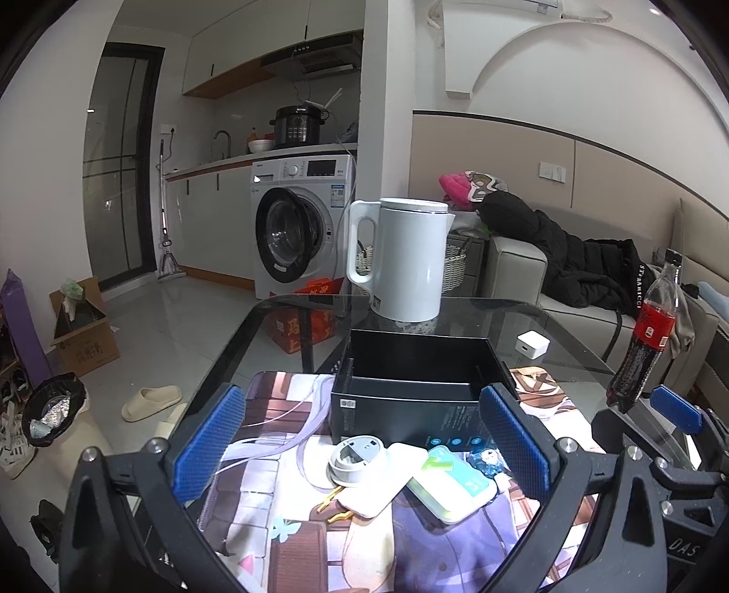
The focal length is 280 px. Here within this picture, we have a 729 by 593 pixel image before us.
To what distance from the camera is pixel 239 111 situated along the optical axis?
73.10 inches

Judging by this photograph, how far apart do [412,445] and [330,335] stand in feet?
0.874

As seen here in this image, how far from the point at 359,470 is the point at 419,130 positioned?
1.783 m

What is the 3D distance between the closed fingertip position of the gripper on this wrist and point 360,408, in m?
0.116

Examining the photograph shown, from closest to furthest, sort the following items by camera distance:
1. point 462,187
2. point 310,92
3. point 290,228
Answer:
1. point 462,187
2. point 290,228
3. point 310,92

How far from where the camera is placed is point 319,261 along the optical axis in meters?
1.373

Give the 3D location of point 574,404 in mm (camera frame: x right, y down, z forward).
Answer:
(298, 143, 292)

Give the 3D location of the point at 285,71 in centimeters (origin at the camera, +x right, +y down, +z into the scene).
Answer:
(-55.8, -167.0, 144.7)

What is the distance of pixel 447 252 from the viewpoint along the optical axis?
1.273 m

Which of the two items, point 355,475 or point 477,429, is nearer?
point 355,475

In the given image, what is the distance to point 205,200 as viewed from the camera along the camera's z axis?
66.48 inches

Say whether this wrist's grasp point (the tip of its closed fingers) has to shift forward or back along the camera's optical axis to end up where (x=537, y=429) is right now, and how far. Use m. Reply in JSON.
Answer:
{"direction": "back", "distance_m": 0.060}

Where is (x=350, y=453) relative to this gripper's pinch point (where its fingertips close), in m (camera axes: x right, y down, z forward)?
(-0.011, 0.100, 0.095)

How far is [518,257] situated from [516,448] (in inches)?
36.12

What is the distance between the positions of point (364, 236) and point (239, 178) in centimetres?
98.2

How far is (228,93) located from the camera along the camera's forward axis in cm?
181.6

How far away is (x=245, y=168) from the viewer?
1461 millimetres

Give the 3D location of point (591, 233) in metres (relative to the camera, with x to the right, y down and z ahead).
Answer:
(1.391, -0.425, 1.241)

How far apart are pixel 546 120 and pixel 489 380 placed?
5.755 feet

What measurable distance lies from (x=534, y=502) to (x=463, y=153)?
1.708m

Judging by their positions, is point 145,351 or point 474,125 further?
point 474,125

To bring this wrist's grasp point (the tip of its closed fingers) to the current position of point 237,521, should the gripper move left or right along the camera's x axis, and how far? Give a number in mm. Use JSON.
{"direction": "left", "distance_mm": 104}

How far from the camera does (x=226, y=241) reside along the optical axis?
1.743 metres

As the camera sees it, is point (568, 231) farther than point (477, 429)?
Yes

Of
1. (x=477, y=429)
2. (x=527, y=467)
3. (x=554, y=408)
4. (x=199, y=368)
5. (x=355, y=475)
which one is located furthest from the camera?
(x=199, y=368)

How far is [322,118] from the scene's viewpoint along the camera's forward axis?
55.99 inches

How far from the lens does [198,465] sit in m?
0.063
